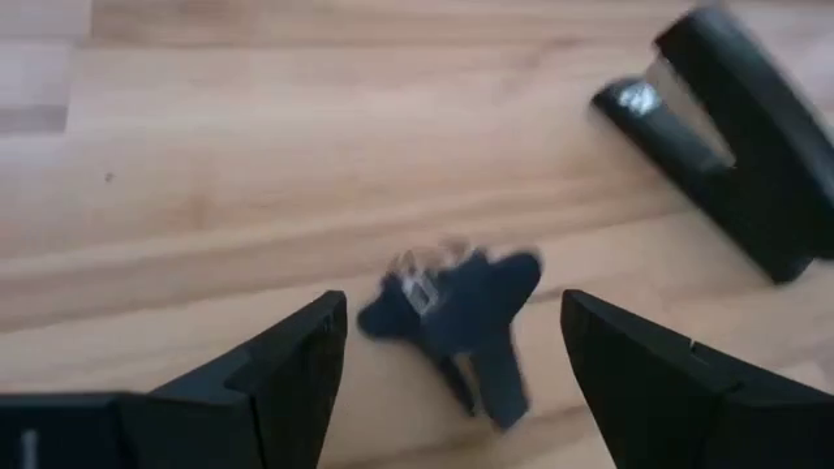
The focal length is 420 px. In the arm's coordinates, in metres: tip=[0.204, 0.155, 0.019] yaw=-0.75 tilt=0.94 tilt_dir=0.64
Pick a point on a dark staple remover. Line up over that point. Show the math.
Dark staple remover: at (455, 313)
Where the gripper would land: (459, 312)
Gap right in the picture ≈ -0.004 m
Gap up in the picture ≈ -0.003 m
Picture right, in the arm's axes = (cos(yaw), sin(yaw)) = (cos(-0.75), sin(-0.75)) = (0.732, -0.682)
Picture up, in the arm's axes = (-sin(yaw), cos(yaw)) = (0.682, 0.732)
Move = gap right × picture right + gap up × picture up = -0.004 × (0.732, -0.682) + (-0.003) × (0.682, 0.732) = (-0.005, 0.001) m
Goal = tip + move = (0.204, 0.155) + (-0.005, 0.001) = (0.199, 0.156) m
Distance to move = √((-0.005)² + 0.001²) = 0.005 m
Lined up to begin with (within 0.02 m)? 0.005 < 0.02, so yes
